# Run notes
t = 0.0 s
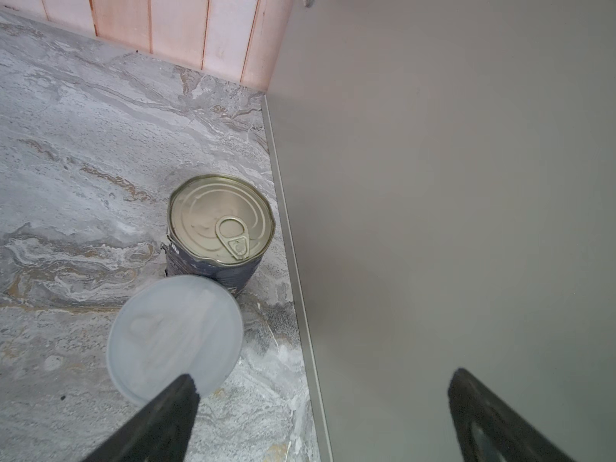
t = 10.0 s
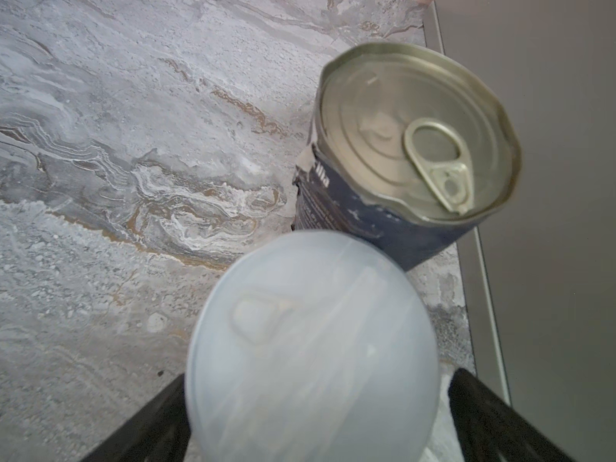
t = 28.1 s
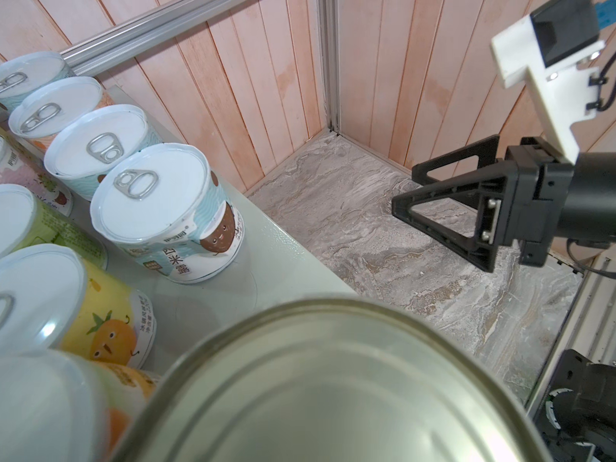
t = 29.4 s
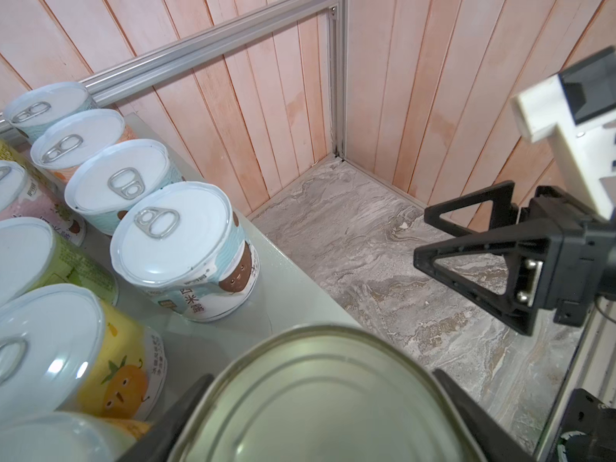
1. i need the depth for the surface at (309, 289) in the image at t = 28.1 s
187 millimeters
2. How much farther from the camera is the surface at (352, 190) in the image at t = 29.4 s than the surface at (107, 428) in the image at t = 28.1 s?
653 millimeters
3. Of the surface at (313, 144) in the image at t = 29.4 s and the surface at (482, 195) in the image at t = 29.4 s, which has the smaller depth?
the surface at (482, 195) in the image at t = 29.4 s
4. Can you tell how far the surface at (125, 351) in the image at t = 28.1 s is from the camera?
163 millimeters
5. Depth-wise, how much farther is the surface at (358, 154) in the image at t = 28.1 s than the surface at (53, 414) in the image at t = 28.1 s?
664 millimeters
